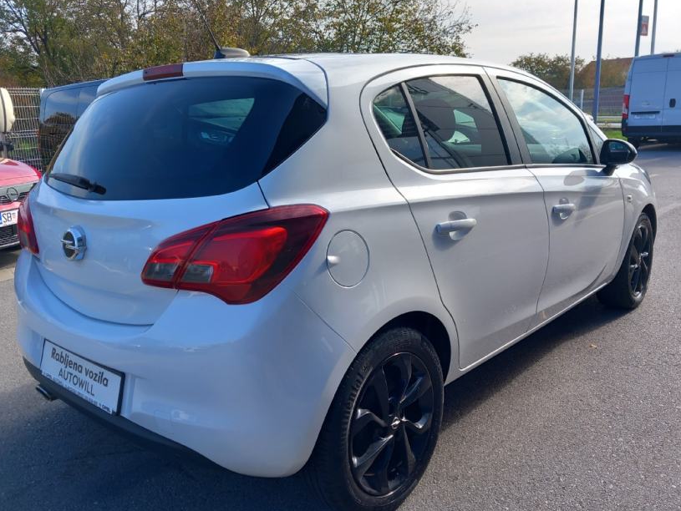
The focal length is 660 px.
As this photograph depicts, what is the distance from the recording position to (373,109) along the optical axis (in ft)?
8.19

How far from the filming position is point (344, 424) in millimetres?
2233

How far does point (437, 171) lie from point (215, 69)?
96 cm

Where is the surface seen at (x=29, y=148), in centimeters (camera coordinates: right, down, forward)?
(-525, -181, 1118)

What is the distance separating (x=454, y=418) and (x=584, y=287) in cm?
123

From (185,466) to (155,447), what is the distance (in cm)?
77

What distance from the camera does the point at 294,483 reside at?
278 centimetres

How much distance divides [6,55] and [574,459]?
122ft

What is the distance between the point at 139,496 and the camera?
2.68 m

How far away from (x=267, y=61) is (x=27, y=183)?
4.89 metres

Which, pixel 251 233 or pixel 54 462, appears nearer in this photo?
pixel 251 233

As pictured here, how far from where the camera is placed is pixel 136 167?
2.40m

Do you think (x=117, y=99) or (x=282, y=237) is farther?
(x=117, y=99)

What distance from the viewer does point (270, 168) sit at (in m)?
2.15

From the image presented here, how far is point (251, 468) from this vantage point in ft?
6.95

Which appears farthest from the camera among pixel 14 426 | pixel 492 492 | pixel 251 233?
pixel 14 426

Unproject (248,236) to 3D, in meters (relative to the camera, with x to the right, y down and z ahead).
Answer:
(-0.28, -0.06, 2.03)

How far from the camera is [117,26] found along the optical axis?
69.1 feet

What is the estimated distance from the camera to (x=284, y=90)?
231cm

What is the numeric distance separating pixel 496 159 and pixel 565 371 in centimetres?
142

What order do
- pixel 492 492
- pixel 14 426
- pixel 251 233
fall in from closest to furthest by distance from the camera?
pixel 251 233 → pixel 492 492 → pixel 14 426

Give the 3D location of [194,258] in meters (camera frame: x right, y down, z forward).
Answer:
(-0.45, 0.01, 2.06)

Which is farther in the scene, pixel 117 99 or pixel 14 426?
pixel 14 426
